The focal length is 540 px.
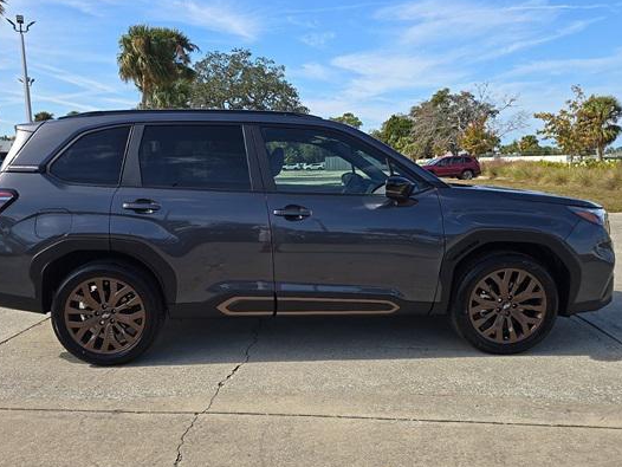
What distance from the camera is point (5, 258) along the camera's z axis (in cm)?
402

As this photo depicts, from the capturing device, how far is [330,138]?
4.36m

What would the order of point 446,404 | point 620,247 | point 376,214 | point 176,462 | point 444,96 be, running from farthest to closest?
point 444,96, point 620,247, point 376,214, point 446,404, point 176,462

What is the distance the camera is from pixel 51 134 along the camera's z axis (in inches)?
166

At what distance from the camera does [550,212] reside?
4.34 m

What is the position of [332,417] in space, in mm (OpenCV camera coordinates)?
(134, 1139, 3336)

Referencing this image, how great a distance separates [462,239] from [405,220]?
469 mm

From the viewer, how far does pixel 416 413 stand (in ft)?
11.2

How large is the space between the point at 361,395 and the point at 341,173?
1.71 metres

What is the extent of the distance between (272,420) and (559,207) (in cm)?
279

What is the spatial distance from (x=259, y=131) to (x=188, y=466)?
2535mm

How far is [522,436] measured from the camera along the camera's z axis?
3150 mm

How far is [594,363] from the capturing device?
14.0ft

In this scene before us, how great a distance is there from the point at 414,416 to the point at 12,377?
115 inches

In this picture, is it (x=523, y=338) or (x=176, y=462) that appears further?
(x=523, y=338)

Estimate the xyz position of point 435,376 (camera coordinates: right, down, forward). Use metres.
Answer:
(0.91, 1.04, 3.97)

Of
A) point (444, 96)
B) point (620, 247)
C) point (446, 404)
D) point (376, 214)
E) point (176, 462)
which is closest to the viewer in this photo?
point (176, 462)

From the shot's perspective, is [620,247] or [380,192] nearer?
[380,192]

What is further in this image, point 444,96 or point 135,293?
point 444,96

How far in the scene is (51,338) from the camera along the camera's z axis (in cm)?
481

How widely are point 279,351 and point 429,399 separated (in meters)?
1.35

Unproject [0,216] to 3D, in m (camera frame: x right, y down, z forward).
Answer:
(-2.33, -0.13, 4.00)

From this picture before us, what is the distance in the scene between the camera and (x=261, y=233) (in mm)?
4072
